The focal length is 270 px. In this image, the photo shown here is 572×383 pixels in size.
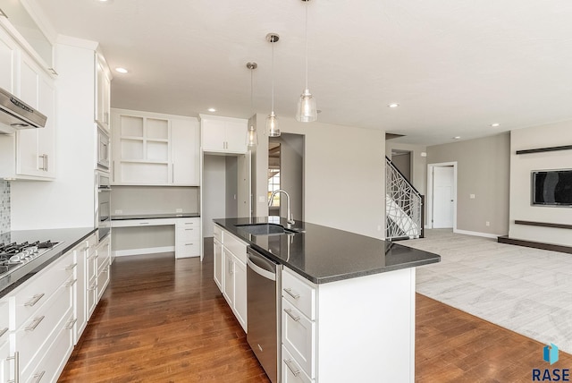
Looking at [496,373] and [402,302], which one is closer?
[402,302]

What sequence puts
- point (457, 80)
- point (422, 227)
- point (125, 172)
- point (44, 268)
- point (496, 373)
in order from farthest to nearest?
point (422, 227) → point (125, 172) → point (457, 80) → point (496, 373) → point (44, 268)

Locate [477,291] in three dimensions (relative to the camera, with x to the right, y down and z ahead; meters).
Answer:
(2.38, 1.24, 3.30)

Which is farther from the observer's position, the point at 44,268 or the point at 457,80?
the point at 457,80

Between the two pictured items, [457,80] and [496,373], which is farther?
[457,80]

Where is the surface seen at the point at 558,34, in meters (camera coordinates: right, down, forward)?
(2.49, -1.43, 2.42)

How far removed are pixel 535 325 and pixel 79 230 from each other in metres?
4.31

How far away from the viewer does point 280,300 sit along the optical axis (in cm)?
157

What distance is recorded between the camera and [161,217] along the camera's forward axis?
4.79 m

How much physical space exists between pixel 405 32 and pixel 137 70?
2962mm

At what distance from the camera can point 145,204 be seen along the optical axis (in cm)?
517

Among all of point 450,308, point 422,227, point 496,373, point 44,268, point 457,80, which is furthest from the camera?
point 422,227

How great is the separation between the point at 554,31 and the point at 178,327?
435 centimetres

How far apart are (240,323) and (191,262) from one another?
8.56 ft

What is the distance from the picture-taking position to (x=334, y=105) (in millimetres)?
4488

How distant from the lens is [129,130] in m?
4.85

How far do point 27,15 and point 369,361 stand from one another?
3.33 meters

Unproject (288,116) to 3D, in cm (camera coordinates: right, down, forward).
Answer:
(4, -145, 515)

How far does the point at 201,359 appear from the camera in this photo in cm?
201

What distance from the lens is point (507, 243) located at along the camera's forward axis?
243 inches

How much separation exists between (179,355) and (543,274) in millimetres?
5077

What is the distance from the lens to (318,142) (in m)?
5.64

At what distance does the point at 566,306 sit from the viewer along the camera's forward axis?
287 centimetres
